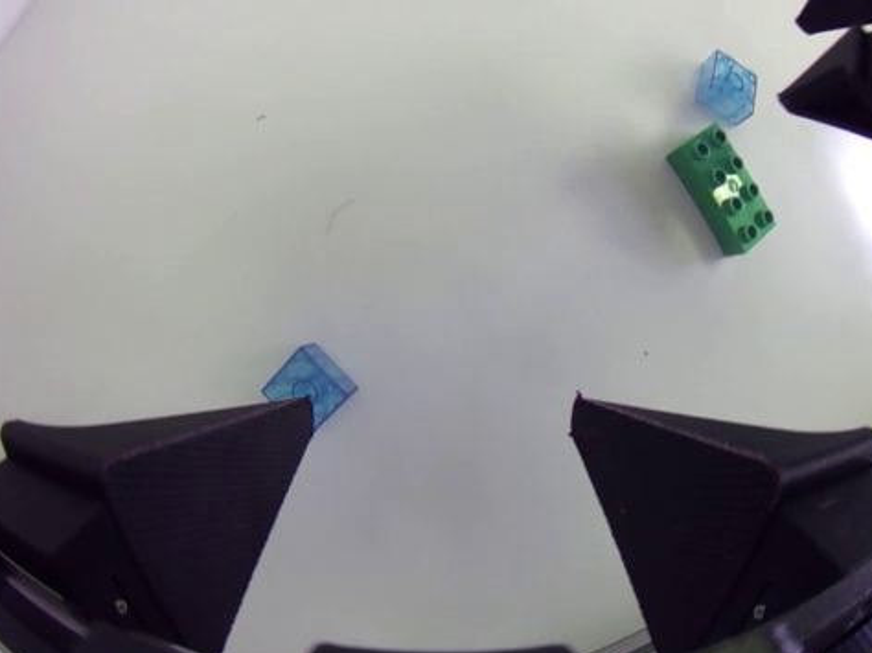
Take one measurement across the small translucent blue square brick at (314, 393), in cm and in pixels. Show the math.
True size ≈ 3.0 cm
Opposite edges: (285, 364), (332, 411)
Size in the image = √((332 - 285)² + (411 - 364)²) = 66 px
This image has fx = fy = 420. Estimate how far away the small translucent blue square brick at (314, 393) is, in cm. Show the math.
Distance = focal length × true size / size in the image = 420 × 3.0 / 66 = 19.1 cm
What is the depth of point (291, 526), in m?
0.201
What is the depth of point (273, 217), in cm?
20.1
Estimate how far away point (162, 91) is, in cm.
20.9
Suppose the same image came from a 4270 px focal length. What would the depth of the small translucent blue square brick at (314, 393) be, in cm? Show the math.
Distance = focal length × true size / size in the image = 4270 × 3.0 / 66 = 194.1 cm
